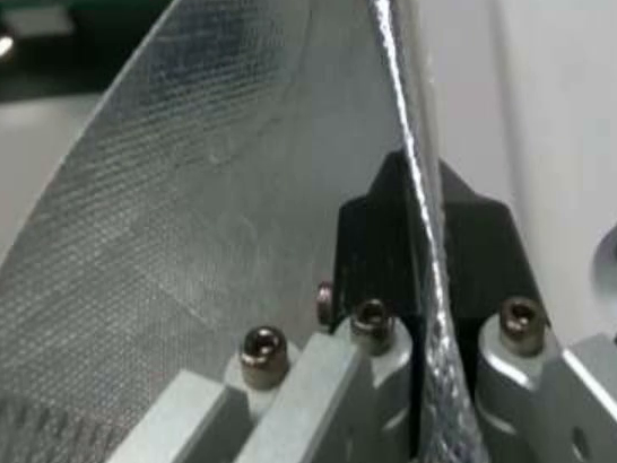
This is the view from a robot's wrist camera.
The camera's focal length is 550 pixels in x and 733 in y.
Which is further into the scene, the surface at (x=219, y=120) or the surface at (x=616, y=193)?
surface at (x=616, y=193)
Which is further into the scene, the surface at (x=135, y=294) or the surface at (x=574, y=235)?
surface at (x=574, y=235)
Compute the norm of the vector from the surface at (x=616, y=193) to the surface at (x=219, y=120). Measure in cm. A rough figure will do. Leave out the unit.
125
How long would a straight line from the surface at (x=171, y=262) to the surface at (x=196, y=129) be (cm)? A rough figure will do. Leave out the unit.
3
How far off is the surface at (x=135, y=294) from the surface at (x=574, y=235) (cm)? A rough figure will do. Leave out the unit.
140
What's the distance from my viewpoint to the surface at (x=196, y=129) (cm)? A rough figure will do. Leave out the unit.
18
